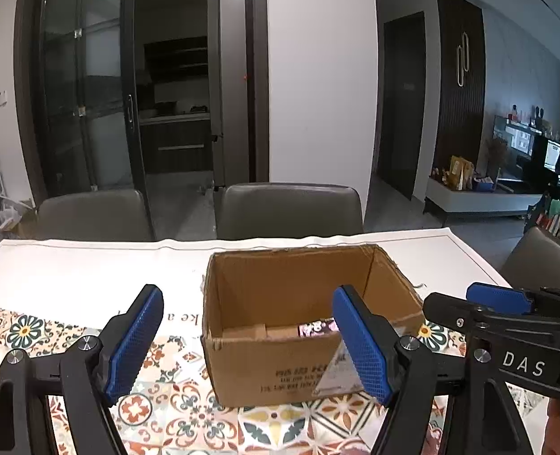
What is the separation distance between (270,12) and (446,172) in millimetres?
2057

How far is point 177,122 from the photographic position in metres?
2.98

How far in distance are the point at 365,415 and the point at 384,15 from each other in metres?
3.90

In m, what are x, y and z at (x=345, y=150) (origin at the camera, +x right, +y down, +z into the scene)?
(0.360, -0.413, 1.431)

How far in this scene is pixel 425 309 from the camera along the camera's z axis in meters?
0.16

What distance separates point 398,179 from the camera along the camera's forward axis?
3.10 m

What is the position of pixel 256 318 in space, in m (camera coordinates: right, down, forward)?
(-0.034, 0.141, 0.407)

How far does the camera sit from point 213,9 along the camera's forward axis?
117.6 cm

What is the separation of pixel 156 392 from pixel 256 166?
1263mm

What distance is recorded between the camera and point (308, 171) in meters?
1.46

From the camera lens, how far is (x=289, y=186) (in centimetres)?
71.2

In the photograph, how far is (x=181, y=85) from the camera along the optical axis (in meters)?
3.02

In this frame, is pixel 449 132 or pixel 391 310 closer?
pixel 391 310

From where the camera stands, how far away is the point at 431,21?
1.80m

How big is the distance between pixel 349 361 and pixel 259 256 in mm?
174

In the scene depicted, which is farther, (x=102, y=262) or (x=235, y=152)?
(x=235, y=152)

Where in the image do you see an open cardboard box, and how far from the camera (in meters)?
(296, 369), 0.257 meters

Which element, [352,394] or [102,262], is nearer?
[352,394]
